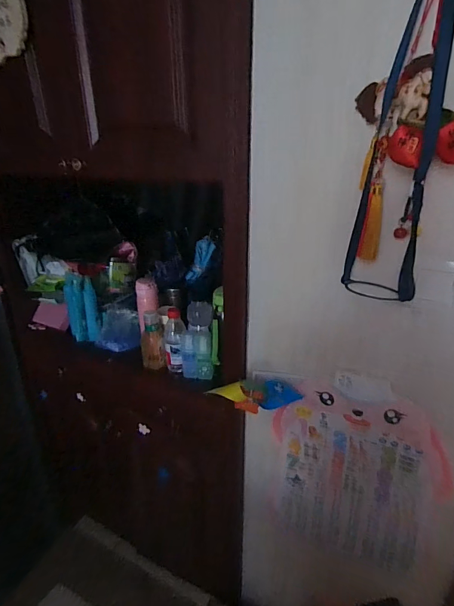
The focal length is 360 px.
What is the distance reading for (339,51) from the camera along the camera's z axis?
55.3 cm

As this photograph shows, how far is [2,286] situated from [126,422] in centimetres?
62.7

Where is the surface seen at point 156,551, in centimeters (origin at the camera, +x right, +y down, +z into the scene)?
(-24.8, 87.2, 127.5)

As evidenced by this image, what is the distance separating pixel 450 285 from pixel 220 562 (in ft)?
3.903

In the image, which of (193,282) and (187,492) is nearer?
(193,282)

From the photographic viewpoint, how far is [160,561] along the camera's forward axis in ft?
4.236

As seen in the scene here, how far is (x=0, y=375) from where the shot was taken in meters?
1.334

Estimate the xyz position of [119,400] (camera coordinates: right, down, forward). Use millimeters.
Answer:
(-346, 312, 1168)

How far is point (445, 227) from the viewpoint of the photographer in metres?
0.567

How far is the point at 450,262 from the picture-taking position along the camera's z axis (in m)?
0.584

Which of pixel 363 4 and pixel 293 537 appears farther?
pixel 293 537

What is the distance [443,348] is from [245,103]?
1.797 ft

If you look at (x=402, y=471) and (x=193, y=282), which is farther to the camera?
(x=193, y=282)

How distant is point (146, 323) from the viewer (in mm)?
1003

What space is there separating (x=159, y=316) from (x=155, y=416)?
361mm

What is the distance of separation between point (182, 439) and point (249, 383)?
0.514 meters

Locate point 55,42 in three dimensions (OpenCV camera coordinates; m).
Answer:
(-0.389, -0.591, 0.826)

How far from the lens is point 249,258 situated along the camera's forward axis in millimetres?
743

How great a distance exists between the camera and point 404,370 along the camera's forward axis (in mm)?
680

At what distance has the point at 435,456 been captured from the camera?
0.700m

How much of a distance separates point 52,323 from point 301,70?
3.534 feet

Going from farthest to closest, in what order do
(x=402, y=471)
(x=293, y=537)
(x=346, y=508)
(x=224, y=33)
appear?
(x=293, y=537), (x=346, y=508), (x=402, y=471), (x=224, y=33)

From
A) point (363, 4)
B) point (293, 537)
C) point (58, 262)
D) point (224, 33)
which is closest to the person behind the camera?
point (363, 4)
